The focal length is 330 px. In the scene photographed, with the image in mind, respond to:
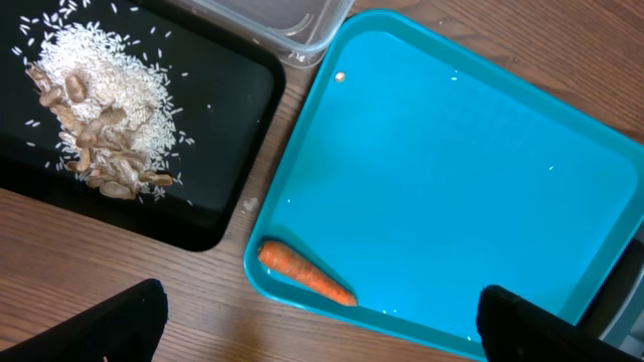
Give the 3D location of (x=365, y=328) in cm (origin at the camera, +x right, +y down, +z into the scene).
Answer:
(4.9, 17.1, 38.2)

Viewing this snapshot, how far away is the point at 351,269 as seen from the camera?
1.175 feet

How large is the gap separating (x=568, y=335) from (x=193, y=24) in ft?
1.032

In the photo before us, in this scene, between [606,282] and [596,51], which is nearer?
[596,51]

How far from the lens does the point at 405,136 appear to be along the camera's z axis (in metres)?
0.329

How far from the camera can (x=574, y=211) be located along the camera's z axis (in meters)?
0.377

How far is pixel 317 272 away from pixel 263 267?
0.190ft

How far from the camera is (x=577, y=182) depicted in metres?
0.368

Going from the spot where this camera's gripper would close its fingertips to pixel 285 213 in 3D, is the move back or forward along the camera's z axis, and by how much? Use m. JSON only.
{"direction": "forward", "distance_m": 0.238}

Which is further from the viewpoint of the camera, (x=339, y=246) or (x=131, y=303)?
(x=339, y=246)

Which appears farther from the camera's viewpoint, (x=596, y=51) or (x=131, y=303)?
(x=596, y=51)

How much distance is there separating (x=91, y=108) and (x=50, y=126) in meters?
0.040

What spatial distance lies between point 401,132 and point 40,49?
0.326 meters

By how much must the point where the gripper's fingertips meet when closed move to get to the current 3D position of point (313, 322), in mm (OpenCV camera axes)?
(-11, 126, 277)

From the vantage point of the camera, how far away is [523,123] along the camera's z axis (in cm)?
34.2

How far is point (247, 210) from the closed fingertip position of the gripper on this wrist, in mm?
246

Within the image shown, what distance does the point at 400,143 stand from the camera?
330mm

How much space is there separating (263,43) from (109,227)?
0.230 meters

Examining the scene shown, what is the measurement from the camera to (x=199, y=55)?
11.31 inches

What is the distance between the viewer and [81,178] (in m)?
0.298

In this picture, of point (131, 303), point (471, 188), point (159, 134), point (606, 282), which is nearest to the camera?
point (131, 303)

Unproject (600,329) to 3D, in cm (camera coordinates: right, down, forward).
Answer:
(33.5, 17.8, 39.2)

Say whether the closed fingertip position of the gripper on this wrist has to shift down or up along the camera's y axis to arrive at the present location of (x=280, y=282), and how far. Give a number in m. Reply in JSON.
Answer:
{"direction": "down", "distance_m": 0.072}

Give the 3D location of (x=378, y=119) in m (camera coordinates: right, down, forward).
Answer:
(0.054, -0.062, 0.321)

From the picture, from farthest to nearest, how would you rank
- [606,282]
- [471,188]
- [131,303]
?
[606,282] > [471,188] > [131,303]

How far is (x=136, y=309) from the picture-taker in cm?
8.0

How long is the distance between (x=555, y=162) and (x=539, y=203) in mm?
49
